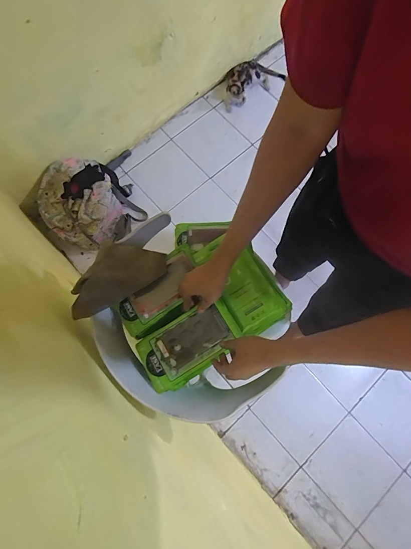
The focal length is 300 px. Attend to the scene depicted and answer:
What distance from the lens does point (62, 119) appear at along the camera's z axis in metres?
1.133

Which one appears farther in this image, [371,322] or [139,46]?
[139,46]

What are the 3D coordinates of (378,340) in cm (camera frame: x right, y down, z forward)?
(21.4, 8.2, 37.1)

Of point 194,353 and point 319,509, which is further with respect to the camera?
point 319,509

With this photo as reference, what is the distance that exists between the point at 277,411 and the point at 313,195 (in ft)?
3.294

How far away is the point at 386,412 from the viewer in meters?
1.247

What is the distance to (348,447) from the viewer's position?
1221 millimetres

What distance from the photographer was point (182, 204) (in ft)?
4.732

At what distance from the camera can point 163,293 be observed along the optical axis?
2.179 ft

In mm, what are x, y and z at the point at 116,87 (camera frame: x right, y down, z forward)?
(-353, -741, 1192)

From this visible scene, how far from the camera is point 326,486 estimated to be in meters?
1.180

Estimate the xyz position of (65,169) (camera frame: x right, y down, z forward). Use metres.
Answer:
(-0.562, -0.421, 1.209)

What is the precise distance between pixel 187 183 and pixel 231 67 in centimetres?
69.4

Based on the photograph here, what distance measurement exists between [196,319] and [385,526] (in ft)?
4.047

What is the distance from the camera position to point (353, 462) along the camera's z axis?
47.52 inches

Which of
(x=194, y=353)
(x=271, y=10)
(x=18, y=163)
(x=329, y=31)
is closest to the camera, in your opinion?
(x=329, y=31)

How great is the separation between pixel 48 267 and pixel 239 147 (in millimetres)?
1062

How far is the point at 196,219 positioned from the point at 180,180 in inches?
7.76

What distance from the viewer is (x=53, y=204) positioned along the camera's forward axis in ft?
3.966

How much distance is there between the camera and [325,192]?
519 millimetres

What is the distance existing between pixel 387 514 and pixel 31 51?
6.599 feet

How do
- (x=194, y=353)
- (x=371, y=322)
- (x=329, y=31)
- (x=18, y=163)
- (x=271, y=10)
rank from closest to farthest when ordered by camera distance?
(x=329, y=31) < (x=371, y=322) < (x=194, y=353) < (x=18, y=163) < (x=271, y=10)
